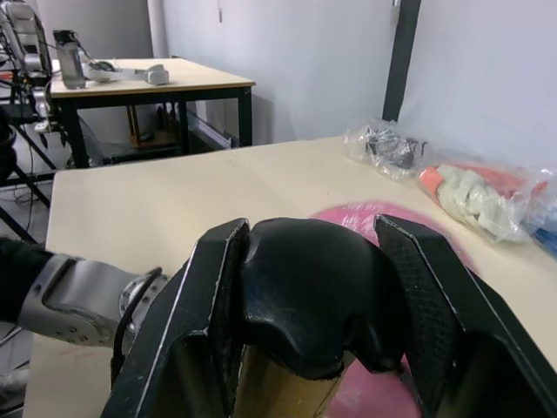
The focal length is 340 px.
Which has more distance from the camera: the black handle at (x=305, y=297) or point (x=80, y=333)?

In terms of distance to the camera, between point (x=80, y=333) and the black handle at (x=305, y=297) the larger belongs to point (x=80, y=333).

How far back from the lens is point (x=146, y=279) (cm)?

The depth of point (x=146, y=279) is 28cm.

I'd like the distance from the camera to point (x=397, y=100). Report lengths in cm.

Point (x=397, y=100) has a depth from the camera of 106cm.

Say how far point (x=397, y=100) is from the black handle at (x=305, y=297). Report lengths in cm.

distance from point (x=397, y=100) to the black handle at (x=305, y=297) is roughly 111cm

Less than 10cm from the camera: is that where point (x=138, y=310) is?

no

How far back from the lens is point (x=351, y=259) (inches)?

Along the camera's viewing axis, point (x=351, y=259) is 3in out.

